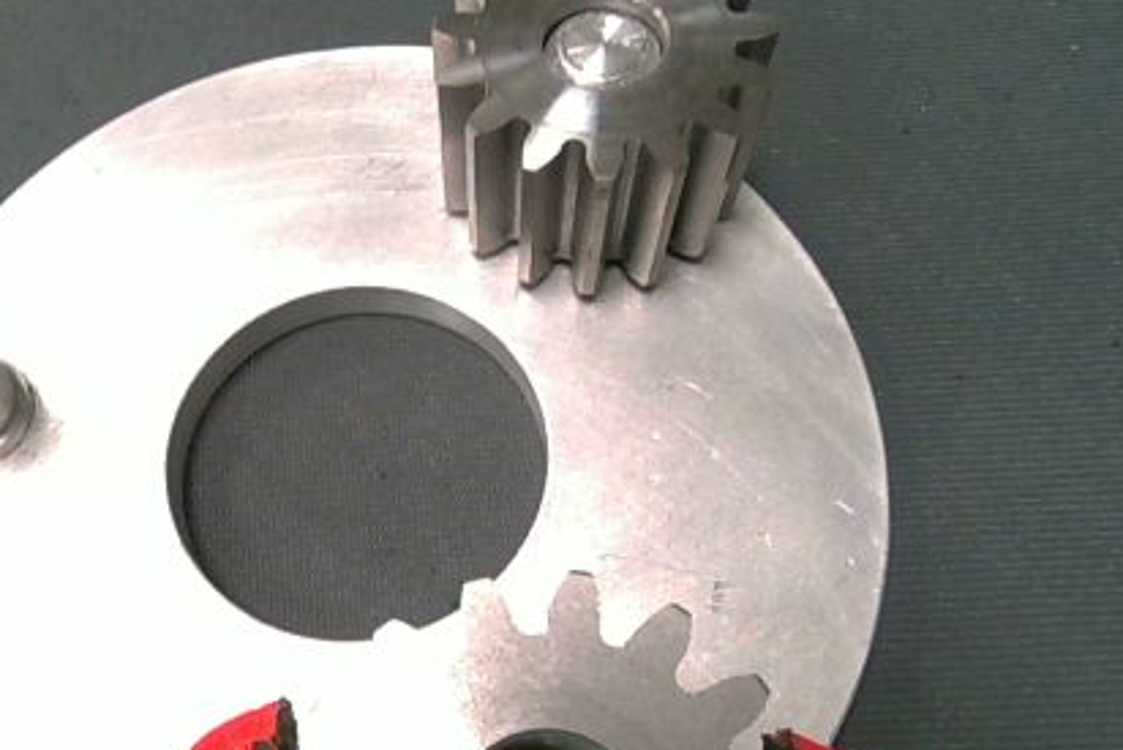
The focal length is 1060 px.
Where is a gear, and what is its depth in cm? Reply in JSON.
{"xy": [601, 66], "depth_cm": 12.6}
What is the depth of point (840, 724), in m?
0.130
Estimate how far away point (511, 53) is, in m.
0.128
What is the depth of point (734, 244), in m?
0.146
